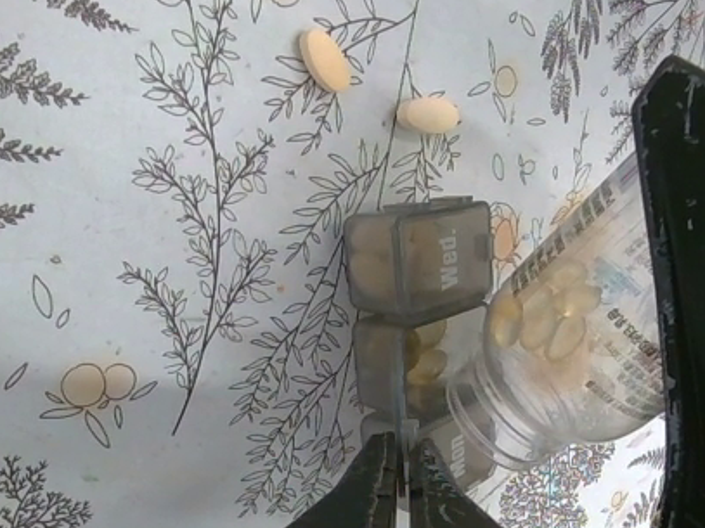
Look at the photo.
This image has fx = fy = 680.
> What's the approach-axis offset to the pill bottle at x=563, y=373 from the fingertips? Reply in plain English.
To be level with the pill bottle at x=563, y=373, the gripper must still advance 1.7 centimeters.
> I'm aiming for the pill bottle at x=563, y=373: left or right from here? Reply in plain English.
To grasp the pill bottle at x=563, y=373, the jaws have to slide right.
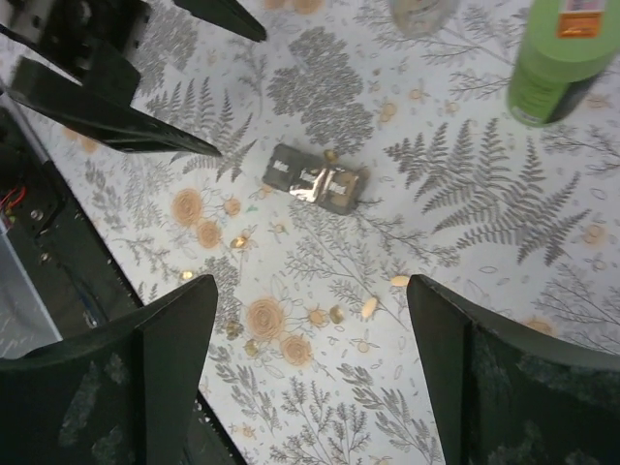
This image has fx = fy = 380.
> What's the approach-axis offset to the green bottle at x=572, y=39 from the fingertips? Reply in plain English.
To be level with the green bottle at x=572, y=39, the gripper must still advance 11.5 centimeters.
> I'm aiming for the green bottle at x=572, y=39: left or right from here? Reply in plain English.
To grasp the green bottle at x=572, y=39, the jaws have to slide right.
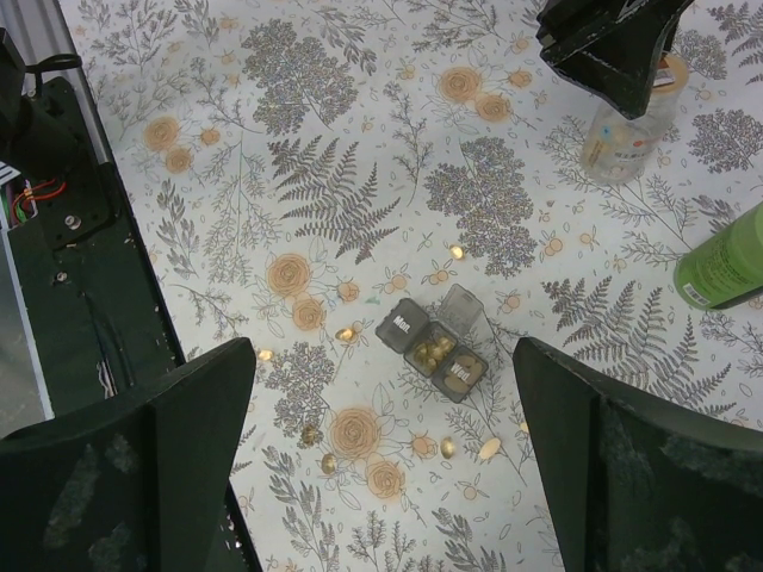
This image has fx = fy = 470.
> What's the approach-axis offset to the green bottle at x=719, y=274 from the fingertips? Reply in plain English.
To be level with the green bottle at x=719, y=274, the gripper must still advance 12.2 centimeters.
> I'm aiming for the green bottle at x=719, y=274: left or right from here? Reply in plain English.
To grasp the green bottle at x=719, y=274, the jaws have to slide right.
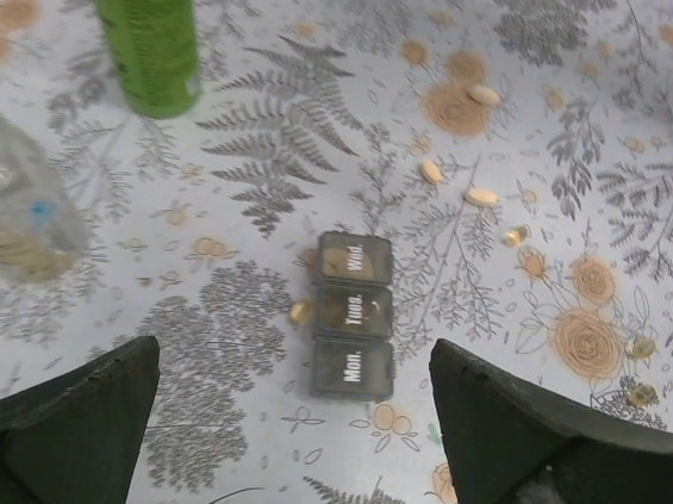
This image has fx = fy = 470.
> What's the approach-axis offset to the pill at x=481, y=94 from the fingertips? Reply in plain English.
To be level with the pill at x=481, y=94, the gripper must still advance 22.7 centimeters.
> I'm aiming for the green bottle at x=148, y=32: left or right from here? Reply in plain English.
To grasp the green bottle at x=148, y=32, the jaws have to slide left.
